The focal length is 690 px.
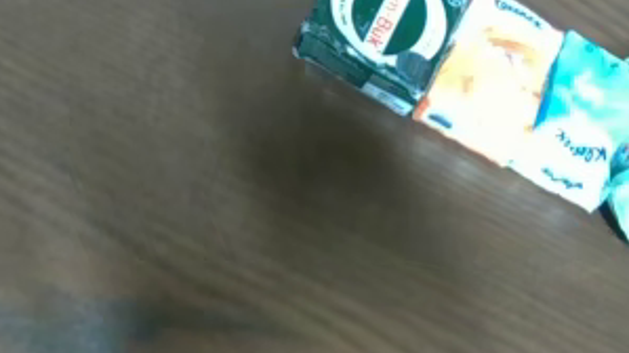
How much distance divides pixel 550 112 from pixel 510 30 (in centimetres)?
4.3

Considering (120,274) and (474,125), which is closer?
(120,274)

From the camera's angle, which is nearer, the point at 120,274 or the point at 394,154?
the point at 120,274

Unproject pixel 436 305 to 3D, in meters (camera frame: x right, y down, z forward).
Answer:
(0.055, 0.058, 0.300)

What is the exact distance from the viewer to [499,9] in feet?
1.05

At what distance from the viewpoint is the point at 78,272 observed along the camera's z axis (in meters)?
0.27

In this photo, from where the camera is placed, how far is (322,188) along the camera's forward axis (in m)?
0.30

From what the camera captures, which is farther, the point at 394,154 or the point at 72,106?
the point at 394,154

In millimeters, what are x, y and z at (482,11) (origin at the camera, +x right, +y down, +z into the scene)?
(78, -75, 319)

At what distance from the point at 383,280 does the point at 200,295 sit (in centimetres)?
8.0

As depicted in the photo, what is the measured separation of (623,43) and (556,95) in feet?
0.31

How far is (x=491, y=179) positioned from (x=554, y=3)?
115 millimetres

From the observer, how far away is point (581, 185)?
0.32 metres

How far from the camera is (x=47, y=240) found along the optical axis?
10.55 inches

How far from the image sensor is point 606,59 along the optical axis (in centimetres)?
32.6

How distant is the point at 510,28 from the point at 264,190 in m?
0.14

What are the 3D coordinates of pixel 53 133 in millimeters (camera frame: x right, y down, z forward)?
(-105, -17, 282)

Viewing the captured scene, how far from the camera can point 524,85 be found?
0.31m

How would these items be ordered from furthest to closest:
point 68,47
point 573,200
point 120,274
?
point 573,200 → point 68,47 → point 120,274

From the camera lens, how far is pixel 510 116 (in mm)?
308

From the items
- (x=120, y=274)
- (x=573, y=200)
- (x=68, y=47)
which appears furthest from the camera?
(x=573, y=200)

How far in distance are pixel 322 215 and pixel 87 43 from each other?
0.12m

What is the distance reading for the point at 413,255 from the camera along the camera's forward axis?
30.5 cm
